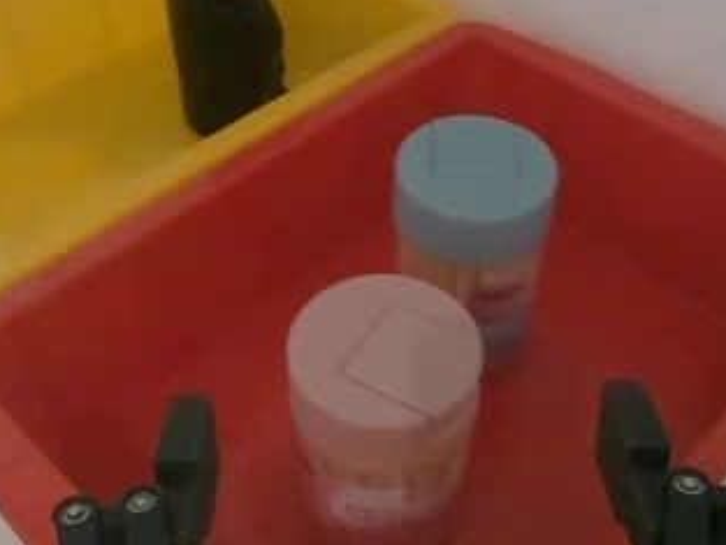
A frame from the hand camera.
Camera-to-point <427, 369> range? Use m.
0.225
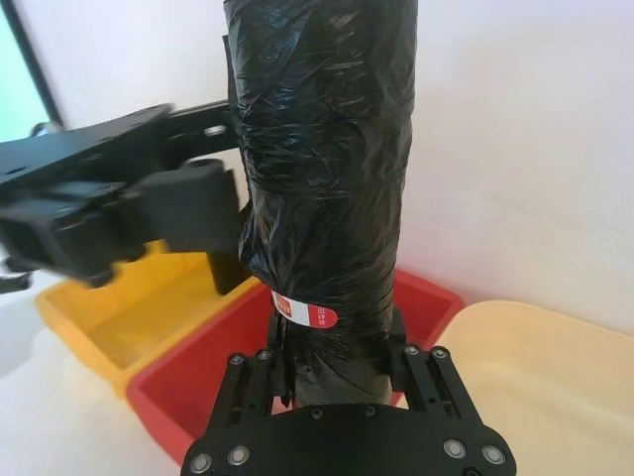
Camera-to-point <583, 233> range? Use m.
0.294
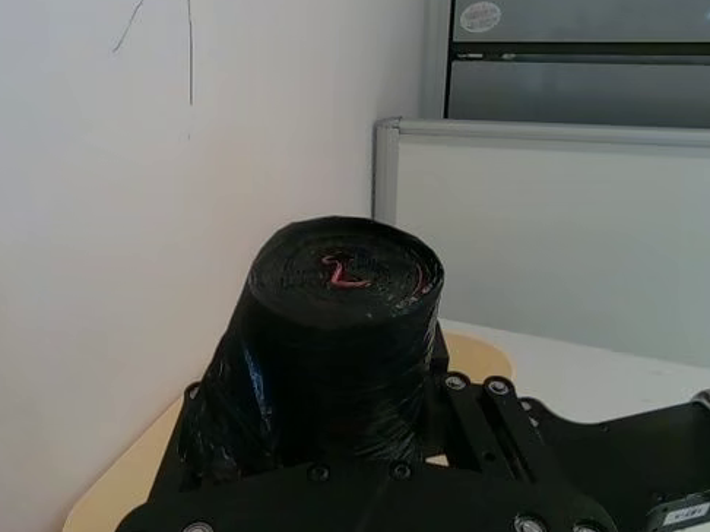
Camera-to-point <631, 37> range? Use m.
1.190
